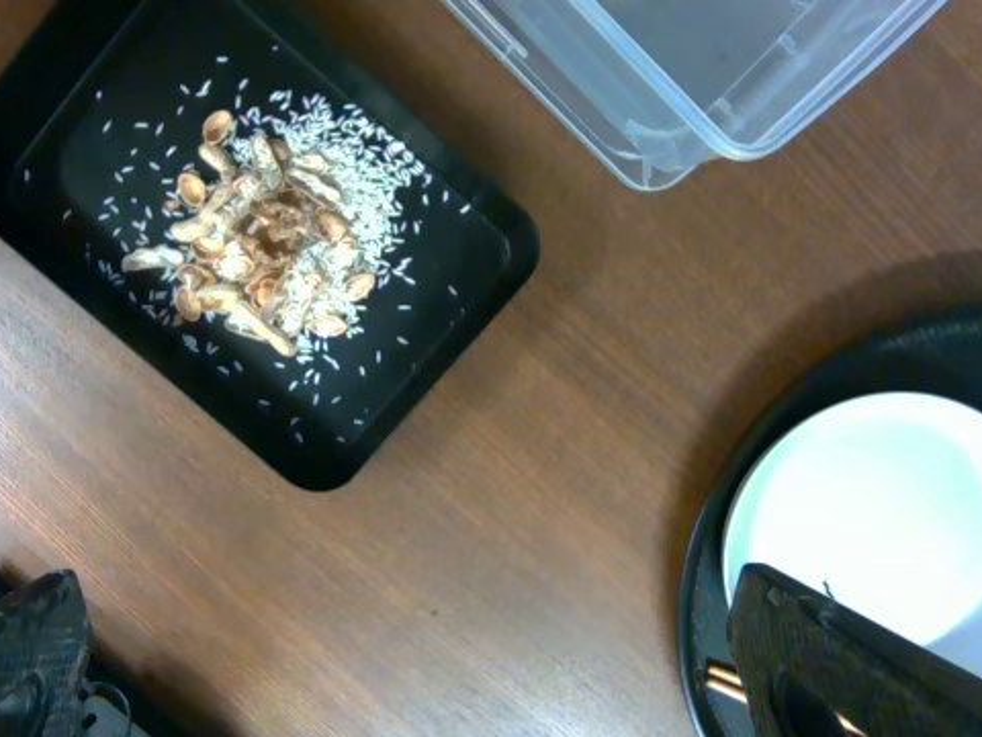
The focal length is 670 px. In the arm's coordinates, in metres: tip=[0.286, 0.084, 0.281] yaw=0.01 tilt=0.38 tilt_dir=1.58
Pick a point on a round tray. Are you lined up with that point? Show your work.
Round tray: at (978, 355)
Where the gripper would land: (415, 392)
Offset right in the picture ≈ 0.323 m
Offset up in the picture ≈ 0.023 m
Picture right, in the arm's axes = (cos(yaw), sin(yaw)) = (cos(0.01), sin(0.01)) = (1.000, 0.010)
Picture up, in the arm's axes = (-sin(yaw), cos(yaw)) = (-0.010, 1.000)
Move = offset right × picture right + offset up × picture up = 0.323 × (1.000, 0.010) + 0.023 × (-0.010, 1.000) = (0.323, 0.026) m
Goal = tip + move = (0.286, 0.084) + (0.323, 0.026) = (0.609, 0.110) m
Distance to move = √(0.323² + 0.026²) = 0.324 m
Lined up (within 0.02 m)? 0.324 ≥ 0.02, so no
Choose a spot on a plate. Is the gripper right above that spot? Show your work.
Plate: at (893, 508)
Where the gripper would land: (415, 392)
Offset right in the picture ≈ 0.280 m
Offset up in the picture ≈ -0.068 m
Picture right, in the arm's axes = (cos(yaw), sin(yaw)) = (cos(0.01), sin(0.01)) = (1.000, 0.010)
Picture up, in the arm's axes = (-sin(yaw), cos(yaw)) = (-0.010, 1.000)
Move = offset right × picture right + offset up × picture up = 0.280 × (1.000, 0.010) + (-0.068) × (-0.010, 1.000) = (0.281, -0.065) m
Goal = tip + move = (0.286, 0.084) + (0.281, -0.065) = (0.567, 0.019) m
Distance to move = √(0.281² + (-0.065)²) = 0.288 m
Lined up (within 0.02 m)? 0.288 ≥ 0.02, so no
